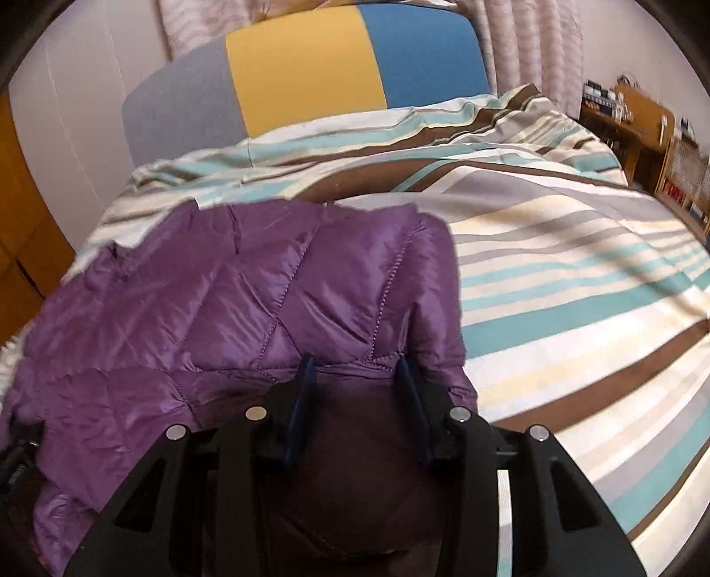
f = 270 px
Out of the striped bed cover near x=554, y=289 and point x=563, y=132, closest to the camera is the striped bed cover near x=554, y=289.
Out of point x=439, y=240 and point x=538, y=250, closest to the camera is point x=439, y=240.
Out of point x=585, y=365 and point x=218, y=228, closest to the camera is point x=585, y=365.
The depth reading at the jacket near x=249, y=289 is 12.3 centimeters.
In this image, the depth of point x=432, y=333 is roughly 11.1 centimeters.
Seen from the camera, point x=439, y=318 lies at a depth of 11.4 centimeters.
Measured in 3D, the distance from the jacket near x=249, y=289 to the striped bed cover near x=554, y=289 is 16.9 centimeters.
